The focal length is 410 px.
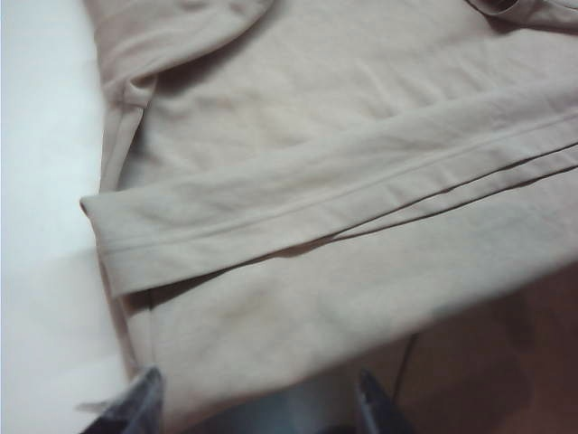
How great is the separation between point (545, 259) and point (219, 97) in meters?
0.230

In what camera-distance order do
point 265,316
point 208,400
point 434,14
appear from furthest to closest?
point 434,14 > point 265,316 > point 208,400

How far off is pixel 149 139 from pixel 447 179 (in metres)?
0.189

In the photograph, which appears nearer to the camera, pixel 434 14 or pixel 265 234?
pixel 265 234

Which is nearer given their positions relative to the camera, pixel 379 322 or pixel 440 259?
pixel 379 322

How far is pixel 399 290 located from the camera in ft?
0.759

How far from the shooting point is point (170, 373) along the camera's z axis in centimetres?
17.7

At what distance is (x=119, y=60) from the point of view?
25.6cm

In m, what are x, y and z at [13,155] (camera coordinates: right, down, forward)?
(-0.152, -0.034, 0.222)

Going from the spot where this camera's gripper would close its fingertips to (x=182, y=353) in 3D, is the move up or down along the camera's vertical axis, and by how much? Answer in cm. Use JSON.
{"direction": "down", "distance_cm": 2.2}

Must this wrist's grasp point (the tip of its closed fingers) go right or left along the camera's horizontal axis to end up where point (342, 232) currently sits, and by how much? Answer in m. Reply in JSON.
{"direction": "right", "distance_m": 0.036}

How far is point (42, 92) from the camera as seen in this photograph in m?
0.240

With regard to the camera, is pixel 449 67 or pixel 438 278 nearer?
pixel 438 278

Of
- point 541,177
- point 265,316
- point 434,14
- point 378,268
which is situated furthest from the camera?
point 434,14

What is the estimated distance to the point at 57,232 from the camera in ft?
0.691

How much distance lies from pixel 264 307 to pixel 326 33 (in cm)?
20.7

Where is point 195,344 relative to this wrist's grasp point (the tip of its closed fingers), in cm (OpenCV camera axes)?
(-3.7, 2.0, 9.4)

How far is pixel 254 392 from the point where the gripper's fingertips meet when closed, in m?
0.101

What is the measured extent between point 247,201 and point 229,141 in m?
0.043

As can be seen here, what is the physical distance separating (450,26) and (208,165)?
0.235 meters

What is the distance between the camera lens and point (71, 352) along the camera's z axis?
190 millimetres

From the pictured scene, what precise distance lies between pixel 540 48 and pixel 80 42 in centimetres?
35.3

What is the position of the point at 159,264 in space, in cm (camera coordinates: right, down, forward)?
(-6.3, 2.1, 18.9)

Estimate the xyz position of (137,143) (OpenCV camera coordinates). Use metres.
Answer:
(-0.092, -0.043, 0.237)

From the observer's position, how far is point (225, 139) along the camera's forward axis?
0.820ft

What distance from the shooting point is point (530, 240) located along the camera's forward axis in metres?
0.264

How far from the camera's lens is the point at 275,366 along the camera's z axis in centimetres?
19.6
